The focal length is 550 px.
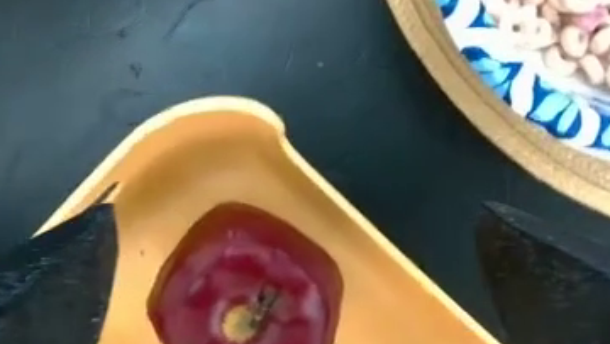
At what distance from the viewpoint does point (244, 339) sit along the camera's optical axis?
6.34 inches

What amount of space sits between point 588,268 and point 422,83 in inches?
6.84

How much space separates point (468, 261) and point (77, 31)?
0.654 ft

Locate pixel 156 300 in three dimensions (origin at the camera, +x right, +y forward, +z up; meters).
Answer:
(-0.046, 0.168, -0.040)

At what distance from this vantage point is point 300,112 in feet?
0.788

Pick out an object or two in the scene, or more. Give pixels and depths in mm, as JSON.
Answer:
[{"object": "dark red apple", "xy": [243, 307], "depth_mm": 162}]

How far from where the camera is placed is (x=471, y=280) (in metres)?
0.256

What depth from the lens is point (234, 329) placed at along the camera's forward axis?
16.1cm

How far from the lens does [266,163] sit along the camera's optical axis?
227mm

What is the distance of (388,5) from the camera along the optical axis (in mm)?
242

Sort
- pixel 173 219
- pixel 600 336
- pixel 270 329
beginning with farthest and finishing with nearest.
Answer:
pixel 173 219, pixel 270 329, pixel 600 336

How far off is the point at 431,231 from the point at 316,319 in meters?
0.099

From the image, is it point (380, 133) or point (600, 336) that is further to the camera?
point (380, 133)

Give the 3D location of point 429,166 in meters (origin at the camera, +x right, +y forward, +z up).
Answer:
(0.054, 0.250, 0.003)

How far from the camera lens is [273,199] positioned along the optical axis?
0.770 feet

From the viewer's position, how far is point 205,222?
18.2 cm

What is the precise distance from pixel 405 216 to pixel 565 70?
3.53 inches

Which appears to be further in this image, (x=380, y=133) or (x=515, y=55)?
(x=380, y=133)
